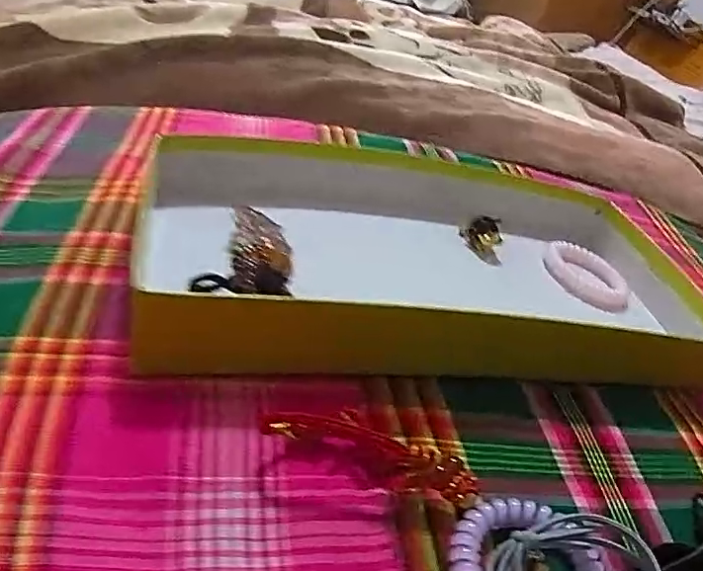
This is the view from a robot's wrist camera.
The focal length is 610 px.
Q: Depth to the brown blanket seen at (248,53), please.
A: 0.819 m.
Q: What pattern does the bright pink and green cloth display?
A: A plaid pattern
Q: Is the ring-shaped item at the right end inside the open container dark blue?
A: No, the ring-shaped item at the right end inside the container is pale pink.
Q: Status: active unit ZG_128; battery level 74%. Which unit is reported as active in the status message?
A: The active unit is reported as ZG_128.
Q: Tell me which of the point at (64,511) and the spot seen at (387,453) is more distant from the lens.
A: The spot seen at (387,453).
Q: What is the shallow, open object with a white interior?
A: A box
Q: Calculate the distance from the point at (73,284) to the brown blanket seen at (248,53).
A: 0.675 m.
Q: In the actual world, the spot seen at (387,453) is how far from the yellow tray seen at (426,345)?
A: 0.047 m.
